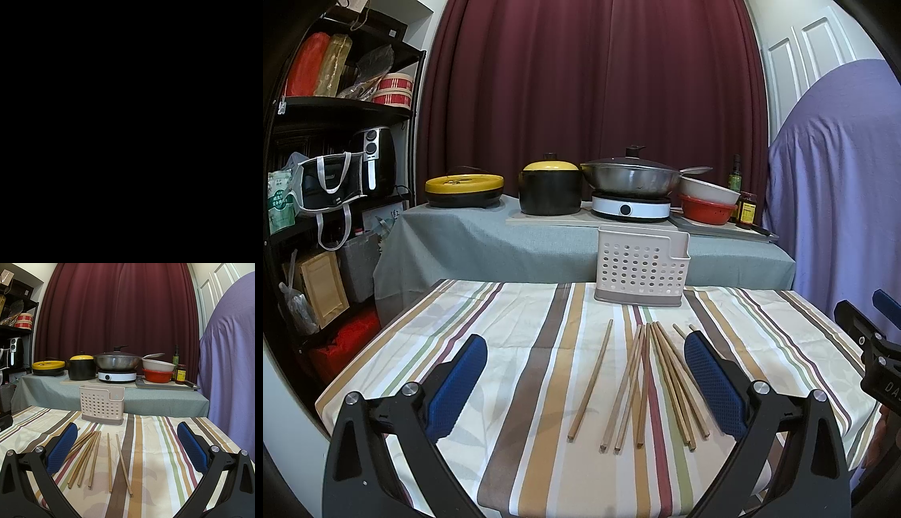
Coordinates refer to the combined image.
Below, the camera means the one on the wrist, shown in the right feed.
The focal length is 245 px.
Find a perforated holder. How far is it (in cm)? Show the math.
Position in the image: (641, 263)
Edge pixels: (597, 261), (688, 267)
Size in the image = √((688 − 597)² + (267 − 261)²) = 91 px
Real size ≈ 18.4 cm
Depth = focal length × real size ÷ size in the image = 245 × 18.4 ÷ 91 = 49.5 cm
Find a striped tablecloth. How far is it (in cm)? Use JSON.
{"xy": [509, 318], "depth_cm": 42.5}
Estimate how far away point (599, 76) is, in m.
0.876
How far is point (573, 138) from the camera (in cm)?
103.1
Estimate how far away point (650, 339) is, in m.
0.386
